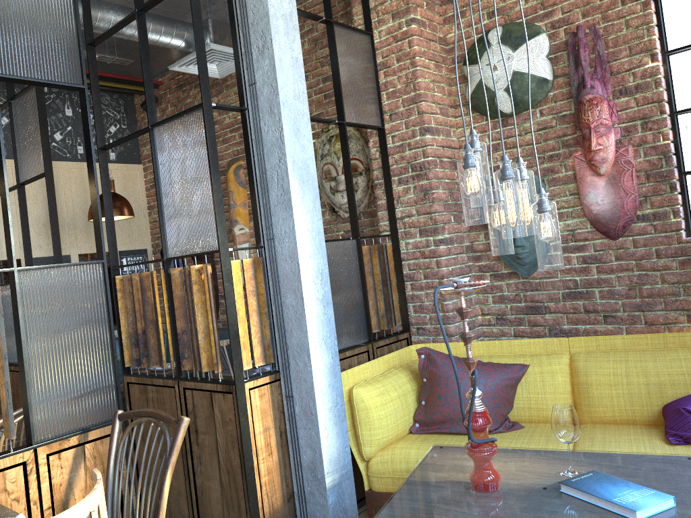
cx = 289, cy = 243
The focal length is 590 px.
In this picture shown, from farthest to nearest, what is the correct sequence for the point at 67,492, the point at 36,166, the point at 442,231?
1. the point at 36,166
2. the point at 442,231
3. the point at 67,492

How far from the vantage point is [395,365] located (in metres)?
3.31

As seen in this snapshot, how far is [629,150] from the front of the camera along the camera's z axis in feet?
9.99

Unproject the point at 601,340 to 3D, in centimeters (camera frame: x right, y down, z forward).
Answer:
(160, 50, 305)

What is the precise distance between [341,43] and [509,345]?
6.44 ft

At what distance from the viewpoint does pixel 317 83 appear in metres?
4.50

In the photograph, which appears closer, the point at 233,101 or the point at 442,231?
the point at 442,231

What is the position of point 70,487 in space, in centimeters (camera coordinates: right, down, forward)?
(-75, 84, 205)

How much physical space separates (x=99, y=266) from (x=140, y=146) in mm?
4204

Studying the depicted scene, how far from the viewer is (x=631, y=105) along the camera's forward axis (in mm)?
3063

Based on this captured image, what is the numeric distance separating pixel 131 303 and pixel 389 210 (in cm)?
163

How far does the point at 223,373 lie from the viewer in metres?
3.53

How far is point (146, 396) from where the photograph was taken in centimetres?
314

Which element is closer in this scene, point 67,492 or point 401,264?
point 67,492

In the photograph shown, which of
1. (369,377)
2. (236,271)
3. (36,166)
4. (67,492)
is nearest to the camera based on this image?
(67,492)

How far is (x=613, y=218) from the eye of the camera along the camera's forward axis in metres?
3.10

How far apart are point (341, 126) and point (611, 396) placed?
77.1 inches

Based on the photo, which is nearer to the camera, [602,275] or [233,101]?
[602,275]

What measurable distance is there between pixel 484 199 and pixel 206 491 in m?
1.90

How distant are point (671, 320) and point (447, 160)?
1450mm

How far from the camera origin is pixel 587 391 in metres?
2.90

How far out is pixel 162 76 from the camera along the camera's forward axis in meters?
5.85

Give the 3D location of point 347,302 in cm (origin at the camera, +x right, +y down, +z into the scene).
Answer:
(32, 32, 326)
